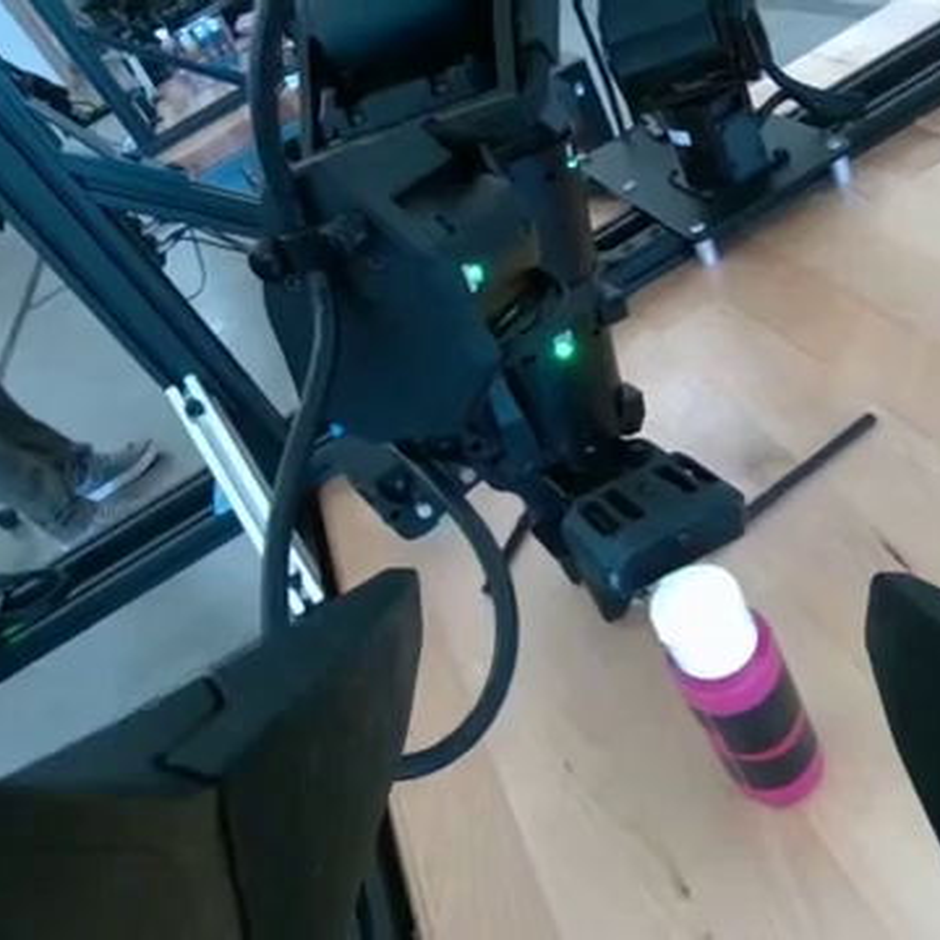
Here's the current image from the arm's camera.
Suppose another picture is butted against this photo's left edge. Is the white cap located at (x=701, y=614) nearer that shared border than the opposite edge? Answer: No.
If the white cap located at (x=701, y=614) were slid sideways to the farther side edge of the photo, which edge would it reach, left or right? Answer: Left.
